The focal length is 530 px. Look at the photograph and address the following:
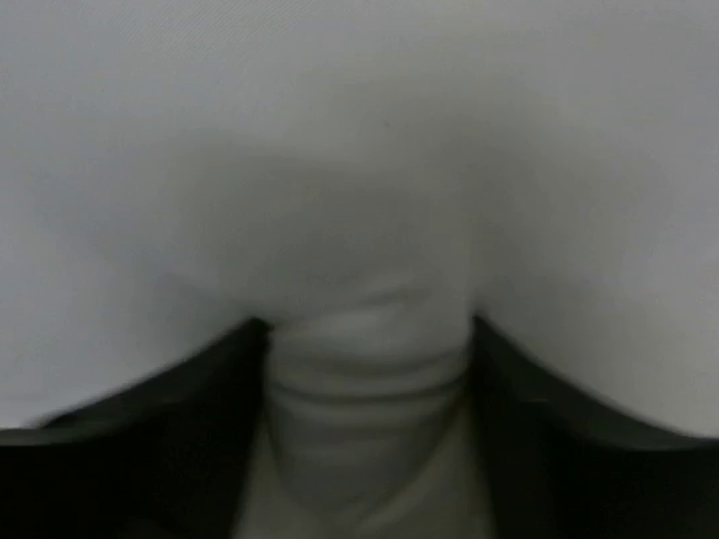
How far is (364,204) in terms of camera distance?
0.405 feet

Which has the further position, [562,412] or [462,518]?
[462,518]

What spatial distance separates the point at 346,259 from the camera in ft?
0.405

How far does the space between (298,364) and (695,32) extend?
0.127 metres

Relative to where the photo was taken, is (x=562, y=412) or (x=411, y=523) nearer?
(x=562, y=412)

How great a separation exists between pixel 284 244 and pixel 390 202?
27 millimetres

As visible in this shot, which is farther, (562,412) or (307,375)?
(307,375)

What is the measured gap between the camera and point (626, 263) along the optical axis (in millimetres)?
133

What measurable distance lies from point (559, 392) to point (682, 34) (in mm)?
98

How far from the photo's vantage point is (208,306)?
0.128 m

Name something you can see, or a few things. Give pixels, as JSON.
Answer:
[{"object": "pillow", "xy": [376, 146]}]

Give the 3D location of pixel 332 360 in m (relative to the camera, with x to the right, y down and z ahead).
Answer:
(-0.006, 0.021, 0.123)

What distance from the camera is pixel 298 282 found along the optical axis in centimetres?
12.5

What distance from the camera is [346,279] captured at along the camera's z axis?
0.124 m

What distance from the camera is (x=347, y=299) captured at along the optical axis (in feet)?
0.405

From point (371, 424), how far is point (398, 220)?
48 mm

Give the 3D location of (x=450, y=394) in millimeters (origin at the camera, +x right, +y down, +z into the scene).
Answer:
(22, 30, 126)

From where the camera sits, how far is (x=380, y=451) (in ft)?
0.403
